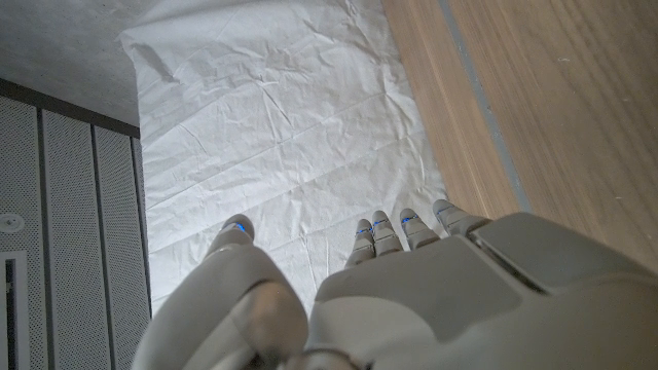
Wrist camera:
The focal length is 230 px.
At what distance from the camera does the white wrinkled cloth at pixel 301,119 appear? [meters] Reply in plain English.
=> The white wrinkled cloth at pixel 301,119 lies at roughly 0.583 meters from the camera.
